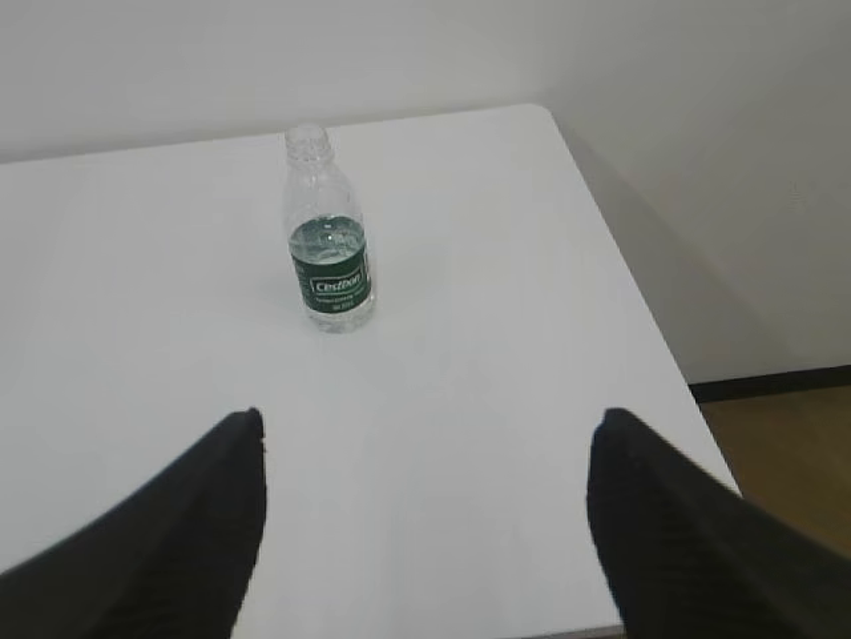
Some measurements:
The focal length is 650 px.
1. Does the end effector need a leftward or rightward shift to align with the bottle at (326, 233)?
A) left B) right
A) left
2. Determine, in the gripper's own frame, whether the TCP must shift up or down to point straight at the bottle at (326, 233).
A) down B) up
A) down
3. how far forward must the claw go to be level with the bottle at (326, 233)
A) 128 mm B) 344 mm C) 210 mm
B) 344 mm
